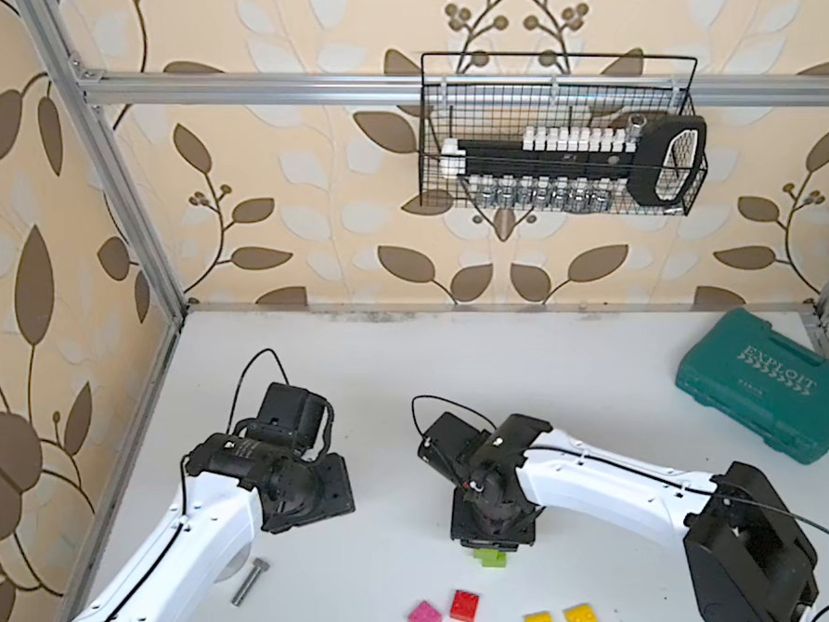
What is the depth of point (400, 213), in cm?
110.6
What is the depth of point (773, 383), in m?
1.057
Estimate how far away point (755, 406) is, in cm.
103.1
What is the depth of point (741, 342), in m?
1.117
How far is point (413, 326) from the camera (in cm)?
121.9
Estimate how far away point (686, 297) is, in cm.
124.8
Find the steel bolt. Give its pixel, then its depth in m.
(257, 565), 0.915 m
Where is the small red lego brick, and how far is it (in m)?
(463, 605), 0.871 m
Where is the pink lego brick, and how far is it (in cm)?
(425, 619), 86.5 cm
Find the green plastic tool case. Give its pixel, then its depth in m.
(779, 390), 1.051 m
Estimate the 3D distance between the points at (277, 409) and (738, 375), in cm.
74.1
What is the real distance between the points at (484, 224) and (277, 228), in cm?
34.2
